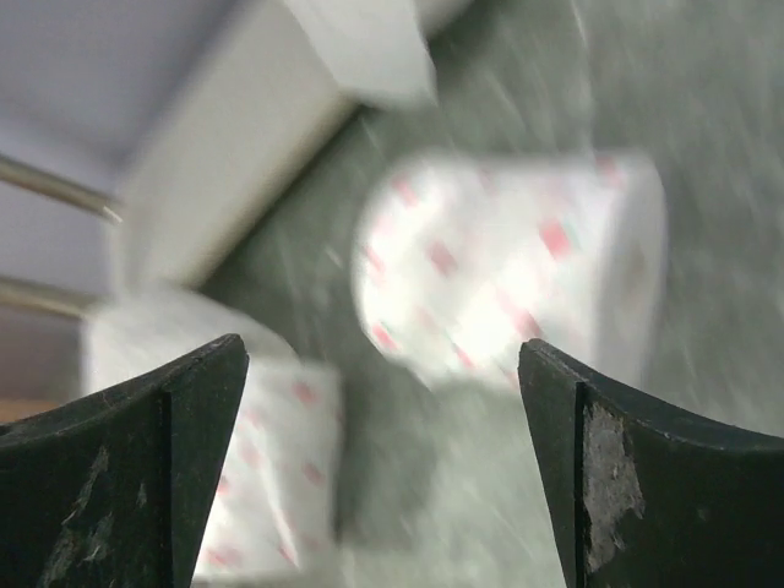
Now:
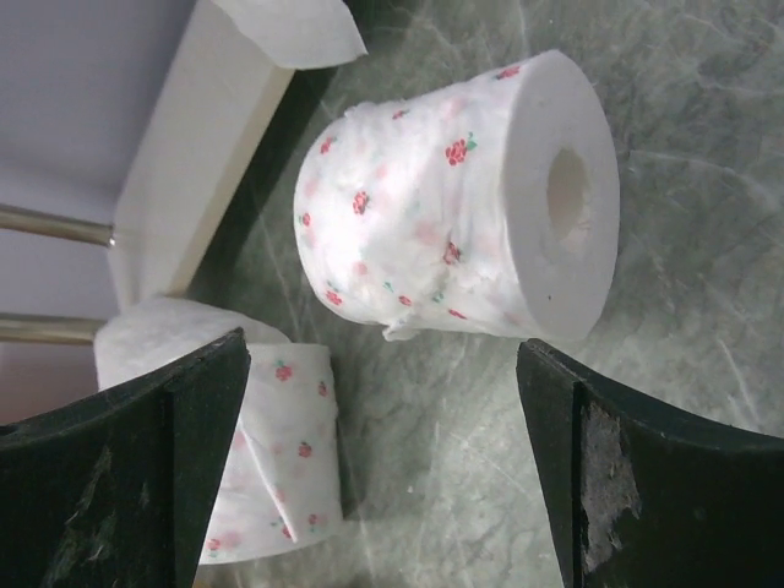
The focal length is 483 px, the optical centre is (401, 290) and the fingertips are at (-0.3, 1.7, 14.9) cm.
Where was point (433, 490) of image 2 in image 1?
[430, 529]
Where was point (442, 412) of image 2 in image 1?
[453, 457]
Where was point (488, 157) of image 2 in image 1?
[584, 249]
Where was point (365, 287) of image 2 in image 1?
[421, 334]
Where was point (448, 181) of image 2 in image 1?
[540, 259]
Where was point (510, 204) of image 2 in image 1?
[597, 296]
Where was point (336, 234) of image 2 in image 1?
[403, 277]
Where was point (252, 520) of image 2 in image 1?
[254, 537]
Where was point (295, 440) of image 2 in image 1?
[302, 460]
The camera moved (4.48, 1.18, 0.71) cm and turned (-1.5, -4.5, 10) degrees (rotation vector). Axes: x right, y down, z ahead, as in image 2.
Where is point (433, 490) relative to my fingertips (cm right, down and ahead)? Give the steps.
In image 1: (430, 529)
Lens distortion: small
Without the rotation = (430, 529) rotated by (1.5, 4.5, -10) degrees = (508, 504)
Parallax in x = 508 - 433 = 75 px
Pixels from centre = 508 - 401 = 107 px
Depth = (focal length * move right - pixels from centre * move ahead) / parallax = (483 * 4.48 - 107 * 0.71) / 75 = (2163.84 - 75.97) / 75 = 2087.87 / 75 = 27.8 cm
Right of the camera = (x - centre x) * depth / focal length = (433 - 401) * 27.8 / 483 = 1.8 cm
Down from the camera = (y - centre y) * depth / focal length = (490 - 290) * 27.8 / 483 = 11.5 cm
From the fingertips = (right, down, depth) - fingertips = (1.8, 11.5, 27.8) - (-0.3, 1.7, 14.9) = (2.1, 9.8, 12.9) cm
Is that point where the fingertips would close? no
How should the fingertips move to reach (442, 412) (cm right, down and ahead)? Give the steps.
In image 1: (453, 457)
Lens distortion: small
Without the rotation = (453, 457) rotated by (1.5, 4.5, -10) degrees = (518, 430)
Parallax in x = 518 - 442 = 76 px
Pixels from centre = 518 - 401 = 117 px
Depth = (focal length * move right - pixels from centre * move ahead) / parallax = (483 * 4.48 - 117 * 0.71) / 76 = (2163.84 - 83.07) / 76 = 2080.77 / 76 = 27.4 cm
Right of the camera = (x - centre x) * depth / focal length = (442 - 401) * 27.4 / 483 = 2.3 cm
Down from the camera = (y - centre y) * depth / focal length = (412 - 290) * 27.4 / 483 = 6.9 cm
From the fingertips = (right, down, depth) - fingertips = (2.3, 6.9, 27.4) - (-0.3, 1.7, 14.9) = (2.6, 5.2, 12.5) cm
Is that point where the fingertips would close? no
